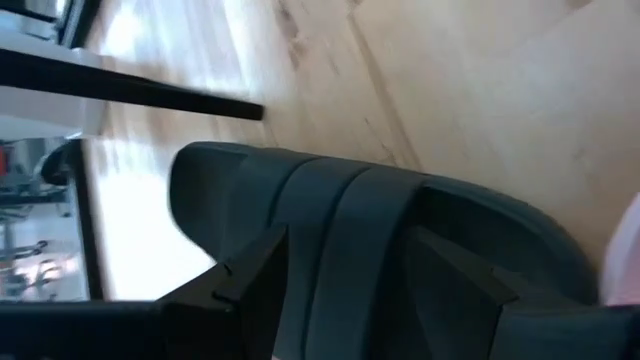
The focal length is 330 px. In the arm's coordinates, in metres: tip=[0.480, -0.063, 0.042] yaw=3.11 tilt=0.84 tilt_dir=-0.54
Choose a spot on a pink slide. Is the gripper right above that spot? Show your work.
Pink slide: pixel (621, 271)
Where the gripper would land: (358, 238)
Gap right in the picture: about 0.066 m
Gap up in the picture: about -0.008 m
Picture right, in the arm's axes = (cos(yaw), sin(yaw)) = (cos(3.11), sin(3.11)) = (-1.000, 0.032)
Picture up, in the arm's axes = (-sin(yaw), cos(yaw)) = (-0.032, -1.000)
Move = gap right * picture right + gap up * picture up = 0.066 * (-1.000, 0.032) + (-0.008) * (-0.032, -1.000) = (-0.066, 0.010) m
Goal = tip + move = (0.480, -0.063) + (-0.066, 0.010) = (0.414, -0.053) m
Distance to move = sqrt((-0.066)^2 + 0.010^2) = 0.067 m
Lined up (within 0.02 m)? 0.067 >= 0.02, so no
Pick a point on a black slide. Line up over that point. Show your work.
Black slide: pixel (347, 203)
Where the gripper would land: (358, 238)
Gap right in the picture: about -0.006 m
Gap up in the picture: about 0.012 m
Picture right, in the arm's axes = (cos(yaw), sin(yaw)) = (cos(3.11), sin(3.11)) = (-1.000, 0.032)
Picture up, in the arm's axes = (-sin(yaw), cos(yaw)) = (-0.032, -1.000)
Move = gap right * picture right + gap up * picture up = -0.006 * (-1.000, 0.032) + 0.012 * (-0.032, -1.000) = (0.006, -0.012) m
Goal = tip + move = (0.480, -0.063) + (0.006, -0.012) = (0.486, -0.075) m
Distance to move = sqrt(0.006^2 + (-0.012)^2) = 0.013 m
Lined up before the move (within 0.02 m)? 0.013 < 0.02, so yes
